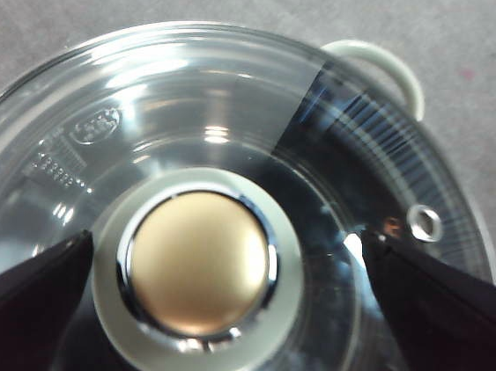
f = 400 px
Operator: How far must the fingertips go to be at the knob at column 202, row 262, in millimeters?
Robot: 23
